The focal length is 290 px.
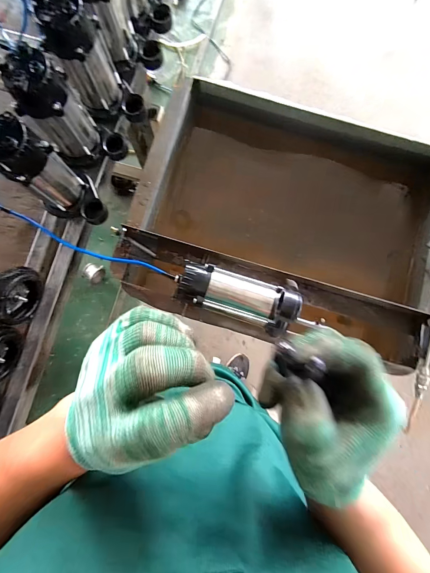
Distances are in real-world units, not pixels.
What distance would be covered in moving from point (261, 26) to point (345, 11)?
0.512 meters

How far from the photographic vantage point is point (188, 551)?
20.1cm

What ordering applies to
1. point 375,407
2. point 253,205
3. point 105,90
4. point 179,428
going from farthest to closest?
point 253,205, point 105,90, point 375,407, point 179,428

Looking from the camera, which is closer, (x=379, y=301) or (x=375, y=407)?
(x=375, y=407)

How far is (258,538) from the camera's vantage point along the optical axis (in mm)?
223

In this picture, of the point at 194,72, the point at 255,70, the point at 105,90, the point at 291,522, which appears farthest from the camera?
the point at 255,70

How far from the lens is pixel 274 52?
1519 millimetres

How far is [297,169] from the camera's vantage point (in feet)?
2.839

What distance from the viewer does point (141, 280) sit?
2.875 feet

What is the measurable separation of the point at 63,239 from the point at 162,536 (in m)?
0.637

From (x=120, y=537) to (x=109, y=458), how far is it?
86 millimetres

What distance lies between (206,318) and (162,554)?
0.471m

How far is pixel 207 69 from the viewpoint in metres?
1.600

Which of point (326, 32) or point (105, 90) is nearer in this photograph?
point (105, 90)

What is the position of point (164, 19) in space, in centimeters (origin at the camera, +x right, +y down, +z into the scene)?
(-12.7, -67.0, 70.3)

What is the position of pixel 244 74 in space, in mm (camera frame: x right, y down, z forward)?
(165, -1206, 1611)

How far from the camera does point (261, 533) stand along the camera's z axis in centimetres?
22.9

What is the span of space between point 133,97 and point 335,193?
0.614 metres

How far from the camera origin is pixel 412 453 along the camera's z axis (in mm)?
1426

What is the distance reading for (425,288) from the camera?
69.6 centimetres

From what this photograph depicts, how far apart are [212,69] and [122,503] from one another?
6.406 ft

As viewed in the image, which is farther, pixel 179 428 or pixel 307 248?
pixel 307 248

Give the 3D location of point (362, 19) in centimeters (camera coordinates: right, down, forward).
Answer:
(86.9, -158.6, 169.6)
